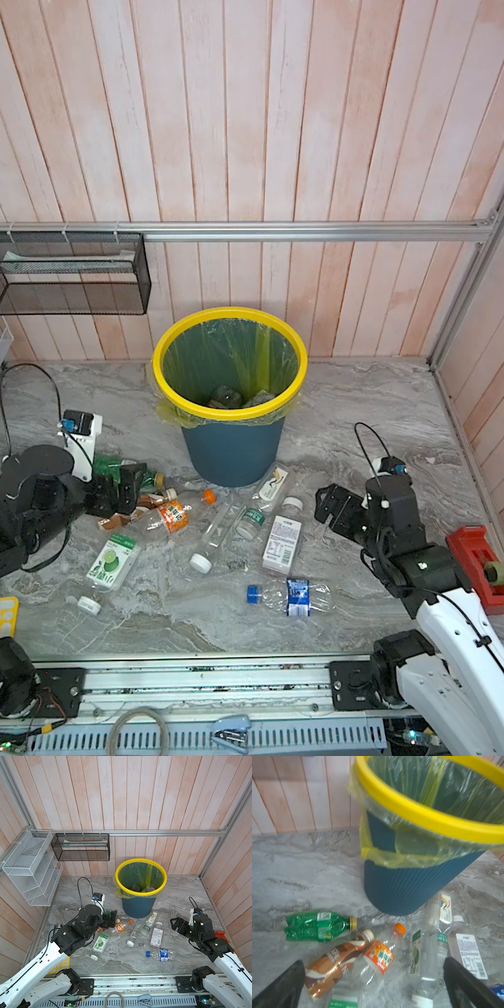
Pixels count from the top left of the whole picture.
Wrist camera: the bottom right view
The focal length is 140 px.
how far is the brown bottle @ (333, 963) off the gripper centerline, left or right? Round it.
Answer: Left: 3 inches
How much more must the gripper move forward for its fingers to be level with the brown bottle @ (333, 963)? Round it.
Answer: 5 inches
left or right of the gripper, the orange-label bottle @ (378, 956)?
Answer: Right
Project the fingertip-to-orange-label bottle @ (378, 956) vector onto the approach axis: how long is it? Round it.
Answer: 5 inches
